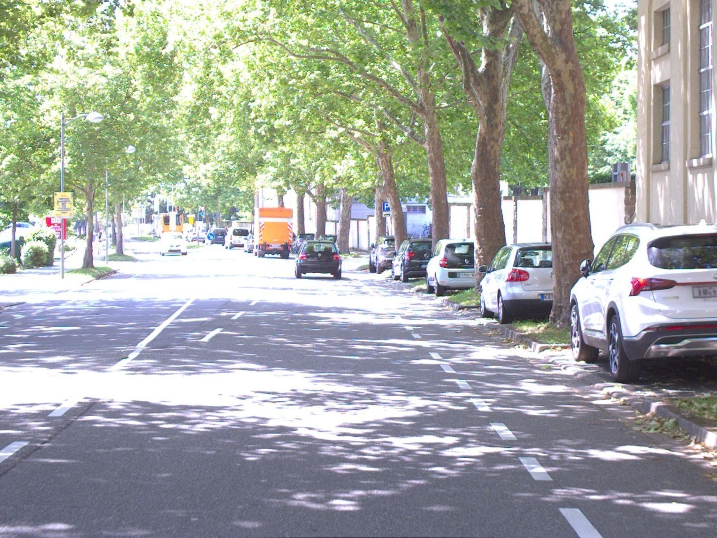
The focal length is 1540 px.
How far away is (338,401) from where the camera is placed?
14284mm

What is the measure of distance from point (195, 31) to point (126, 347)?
2428 cm

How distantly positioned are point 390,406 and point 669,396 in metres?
2.93

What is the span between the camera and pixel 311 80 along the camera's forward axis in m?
48.6

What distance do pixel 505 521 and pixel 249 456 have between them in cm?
274

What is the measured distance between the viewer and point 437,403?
46.8 feet

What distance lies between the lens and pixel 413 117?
51.6 meters

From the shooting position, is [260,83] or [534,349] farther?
[260,83]

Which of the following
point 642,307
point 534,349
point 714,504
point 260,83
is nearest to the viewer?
point 714,504

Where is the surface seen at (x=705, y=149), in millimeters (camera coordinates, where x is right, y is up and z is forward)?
(6579, 2247, 29099)

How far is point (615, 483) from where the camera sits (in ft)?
31.9

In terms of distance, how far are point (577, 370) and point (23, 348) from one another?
7.34 m

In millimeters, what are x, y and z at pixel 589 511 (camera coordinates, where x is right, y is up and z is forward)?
(1300, -1360, 8659)

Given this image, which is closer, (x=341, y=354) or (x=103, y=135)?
(x=341, y=354)

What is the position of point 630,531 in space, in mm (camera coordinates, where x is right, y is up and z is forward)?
(1438, -1375, 8114)

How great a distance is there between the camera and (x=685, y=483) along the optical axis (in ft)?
32.2

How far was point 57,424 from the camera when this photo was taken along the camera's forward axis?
12088 mm

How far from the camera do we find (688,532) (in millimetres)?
8175

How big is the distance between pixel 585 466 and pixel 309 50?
39.6 meters

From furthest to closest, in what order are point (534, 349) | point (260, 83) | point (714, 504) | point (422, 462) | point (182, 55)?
point (260, 83) → point (182, 55) → point (534, 349) → point (422, 462) → point (714, 504)

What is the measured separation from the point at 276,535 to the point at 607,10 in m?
31.4

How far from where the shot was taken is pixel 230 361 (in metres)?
18.2
